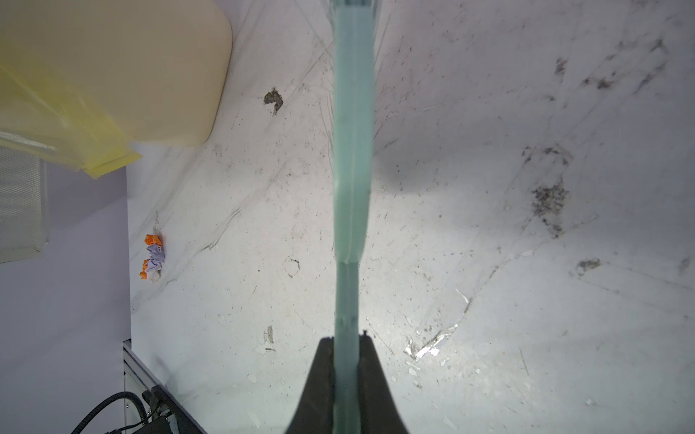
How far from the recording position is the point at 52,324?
519mm

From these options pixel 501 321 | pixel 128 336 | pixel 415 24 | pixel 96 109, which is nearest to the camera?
pixel 501 321

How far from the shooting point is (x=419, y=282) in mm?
180

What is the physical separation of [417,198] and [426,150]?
0.108 ft

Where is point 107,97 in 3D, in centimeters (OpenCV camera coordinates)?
(-23.2, -10.4, 24.0)

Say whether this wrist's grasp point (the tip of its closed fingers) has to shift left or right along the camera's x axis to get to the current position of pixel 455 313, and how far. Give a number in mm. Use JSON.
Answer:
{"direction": "right", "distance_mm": 77}

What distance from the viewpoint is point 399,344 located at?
189 mm

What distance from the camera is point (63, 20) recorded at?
19.8 cm

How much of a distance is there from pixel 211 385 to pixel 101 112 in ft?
1.16

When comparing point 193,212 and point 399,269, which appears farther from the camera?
point 193,212

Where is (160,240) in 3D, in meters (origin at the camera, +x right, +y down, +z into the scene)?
(-0.341, 0.054, 0.456)

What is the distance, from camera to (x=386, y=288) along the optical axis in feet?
0.64

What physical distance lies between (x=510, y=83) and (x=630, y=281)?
11.5cm

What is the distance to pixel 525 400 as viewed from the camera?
14.5 centimetres

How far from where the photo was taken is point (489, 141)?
0.15 meters

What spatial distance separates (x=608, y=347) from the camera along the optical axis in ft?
0.41

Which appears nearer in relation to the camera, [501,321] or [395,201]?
[501,321]

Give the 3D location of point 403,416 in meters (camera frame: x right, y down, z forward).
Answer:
(0.047, 0.150, 0.189)

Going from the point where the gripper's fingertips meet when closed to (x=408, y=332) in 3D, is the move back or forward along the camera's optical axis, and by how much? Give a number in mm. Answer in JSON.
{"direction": "forward", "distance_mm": 91}

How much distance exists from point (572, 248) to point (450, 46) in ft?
0.45

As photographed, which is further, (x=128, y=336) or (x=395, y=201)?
(x=128, y=336)

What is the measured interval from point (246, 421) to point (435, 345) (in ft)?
0.92

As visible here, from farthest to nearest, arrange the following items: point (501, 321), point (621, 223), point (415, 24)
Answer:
point (415, 24) > point (501, 321) > point (621, 223)

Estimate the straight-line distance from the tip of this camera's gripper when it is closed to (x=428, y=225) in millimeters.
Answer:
110

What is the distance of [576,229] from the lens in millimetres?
131

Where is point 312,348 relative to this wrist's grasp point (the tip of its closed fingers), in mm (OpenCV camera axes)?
(-29, 78, 148)

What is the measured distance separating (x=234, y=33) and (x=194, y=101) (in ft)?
0.31
